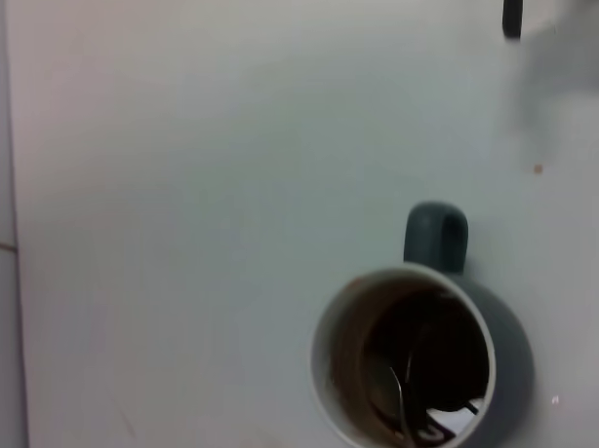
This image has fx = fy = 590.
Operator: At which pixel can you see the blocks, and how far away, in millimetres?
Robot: This photo doesn't show any blocks.
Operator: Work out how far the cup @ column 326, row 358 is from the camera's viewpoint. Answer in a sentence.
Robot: It's about 274 mm away.
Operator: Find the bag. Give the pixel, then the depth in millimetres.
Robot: I don't see the bag anywhere in the frame.
